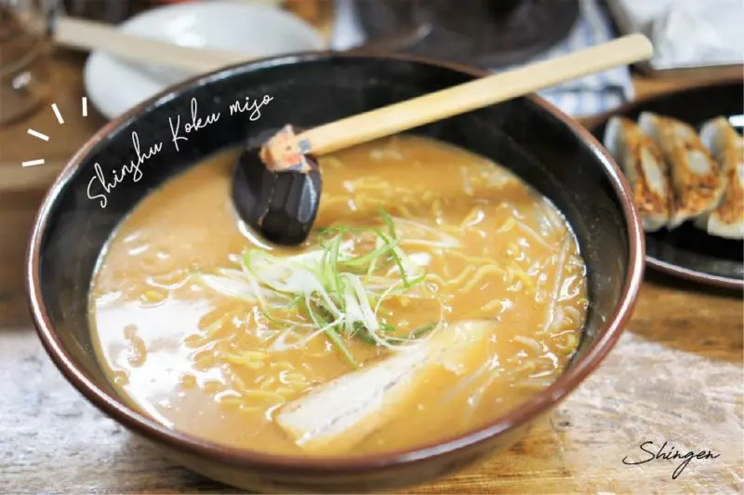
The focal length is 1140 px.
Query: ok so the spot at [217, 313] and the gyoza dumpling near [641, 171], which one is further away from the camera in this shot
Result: the gyoza dumpling near [641, 171]
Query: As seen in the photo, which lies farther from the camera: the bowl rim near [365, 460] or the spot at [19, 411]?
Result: the spot at [19, 411]
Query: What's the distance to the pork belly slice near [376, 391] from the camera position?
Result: 43.5 cm
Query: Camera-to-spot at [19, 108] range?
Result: 63.2 cm
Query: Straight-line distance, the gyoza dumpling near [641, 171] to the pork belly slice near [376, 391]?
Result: 20.0 cm
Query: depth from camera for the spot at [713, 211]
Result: 54.0 cm
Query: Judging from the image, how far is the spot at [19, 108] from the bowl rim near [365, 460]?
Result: 35.0 cm
